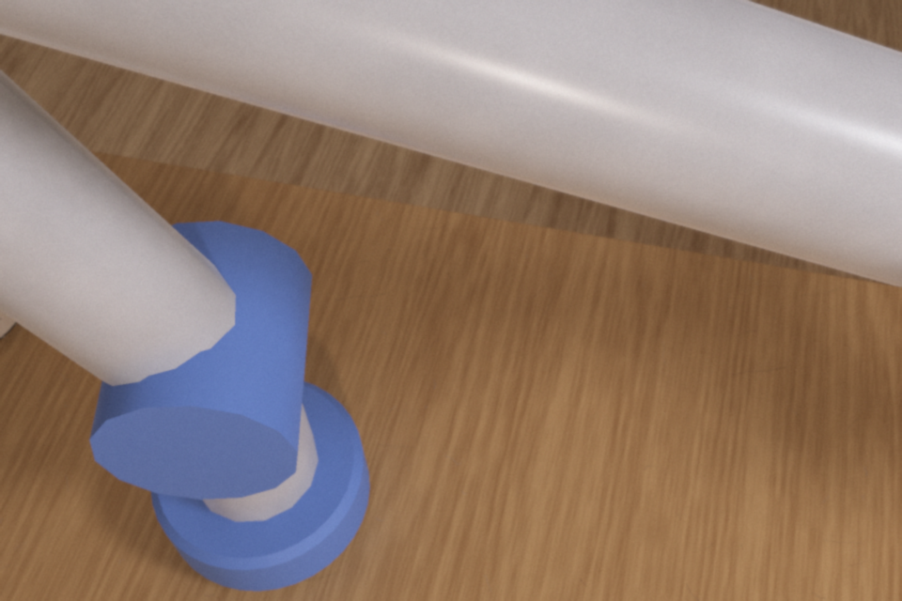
The camera depth at pixel [467, 529] is 50 cm.
Of pixel [258, 501] and pixel [543, 198], the camera is closer to pixel [258, 501].
Along the camera's viewing axis, pixel [284, 473] is 40 cm out.
The depth gap between pixel [520, 130] and the farther pixel [174, 279] is 12 cm.
The Euclidean distance from pixel [467, 529] to pixel [520, 130] measures 30 cm.
The estimated distance from pixel [258, 501] to pixel [284, 473] is 6 cm.
From the lens, pixel [509, 141] is about 24 cm away.
